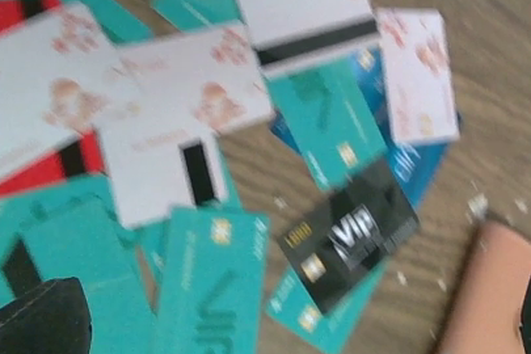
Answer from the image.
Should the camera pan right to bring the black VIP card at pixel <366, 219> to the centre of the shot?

yes

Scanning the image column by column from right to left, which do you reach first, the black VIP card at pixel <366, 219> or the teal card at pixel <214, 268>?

the black VIP card

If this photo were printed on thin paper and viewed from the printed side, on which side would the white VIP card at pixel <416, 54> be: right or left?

right

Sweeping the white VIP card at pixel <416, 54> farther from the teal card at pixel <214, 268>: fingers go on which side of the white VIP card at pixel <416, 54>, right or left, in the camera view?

left

